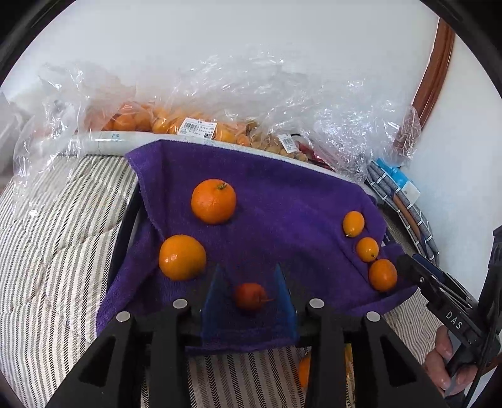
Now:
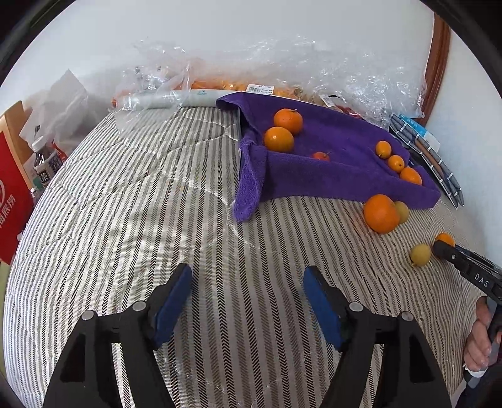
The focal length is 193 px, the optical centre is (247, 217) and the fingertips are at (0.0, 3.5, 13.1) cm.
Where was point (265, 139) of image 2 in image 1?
[160, 257]
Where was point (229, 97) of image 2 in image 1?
[137, 154]
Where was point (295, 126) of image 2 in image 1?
[222, 210]
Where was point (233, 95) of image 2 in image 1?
[146, 149]
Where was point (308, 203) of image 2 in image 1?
[214, 368]
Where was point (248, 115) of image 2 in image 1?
[151, 196]
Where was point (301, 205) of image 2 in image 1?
[204, 372]
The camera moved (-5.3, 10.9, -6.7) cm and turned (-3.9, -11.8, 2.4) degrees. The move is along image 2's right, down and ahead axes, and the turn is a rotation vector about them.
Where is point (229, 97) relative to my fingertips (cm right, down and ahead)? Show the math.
Same point in image 1: (137, 154)
Lens distortion: too large to triangulate
Depth by eye: about 25.2 cm
Right of the camera: about -2.9 cm
Down from the camera: about -18.3 cm
Offset = (right, down, depth) - fingertips = (-2.9, -18.3, 25.2) - (0.0, 3.5, 13.1) = (-2.9, -21.8, 12.1) cm
Between the fingers? no
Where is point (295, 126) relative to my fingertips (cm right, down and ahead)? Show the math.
Same point in image 1: (222, 210)
Lens distortion: too large to triangulate
Depth by eye: about 23.6 cm
Right of the camera: about 6.4 cm
Down from the camera: about -12.4 cm
Offset = (right, down, depth) - fingertips = (6.4, -12.4, 23.6) - (0.0, 3.5, 13.1) = (6.4, -15.9, 10.5) cm
Between the fingers? no
